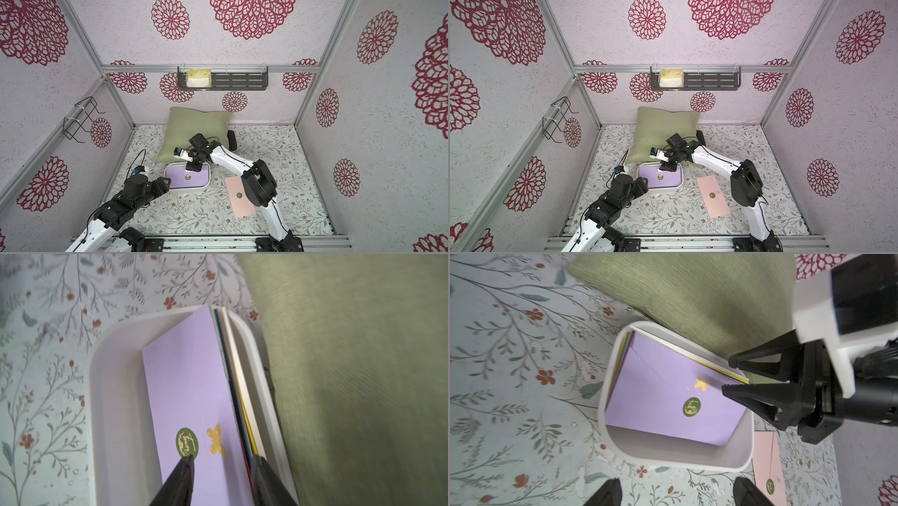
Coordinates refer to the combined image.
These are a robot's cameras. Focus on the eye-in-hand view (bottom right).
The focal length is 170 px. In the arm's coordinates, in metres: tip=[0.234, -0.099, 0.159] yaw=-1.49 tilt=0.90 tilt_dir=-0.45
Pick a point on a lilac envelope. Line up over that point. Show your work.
Lilac envelope: pixel (661, 398)
Spot straight below the gripper: (618, 462)
Error right in the image ≈ 0.029 m
Error up in the image ≈ 0.070 m
Image right, in the arm's axes = (cos(yaw), sin(yaw)) = (cos(-1.49), sin(-1.49)) = (0.081, -0.997)
Image up, in the arm's axes = (-sin(yaw), cos(yaw)) = (0.997, 0.081)
Move = error right × image right + error up × image up = 0.029 × (0.081, -0.997) + 0.070 × (0.997, 0.081) = (0.072, -0.023) m
Goal = tip + move = (0.234, -0.099) + (0.072, -0.023) = (0.306, -0.122) m
Distance to move = √(0.072² + (-0.023)²) = 0.076 m
Lined up to begin with (within 0.02 m)? 0.076 ≥ 0.02, so no
